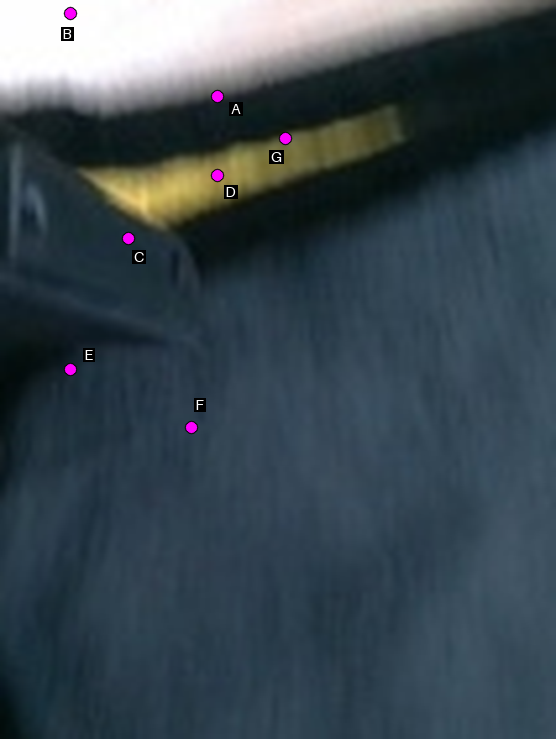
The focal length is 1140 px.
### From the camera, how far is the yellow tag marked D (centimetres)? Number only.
14.7

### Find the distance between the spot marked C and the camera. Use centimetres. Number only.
8.4

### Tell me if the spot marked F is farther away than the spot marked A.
nope

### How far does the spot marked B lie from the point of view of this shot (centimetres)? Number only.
15.0

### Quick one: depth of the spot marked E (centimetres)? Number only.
11.6

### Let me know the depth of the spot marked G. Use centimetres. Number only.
15.9

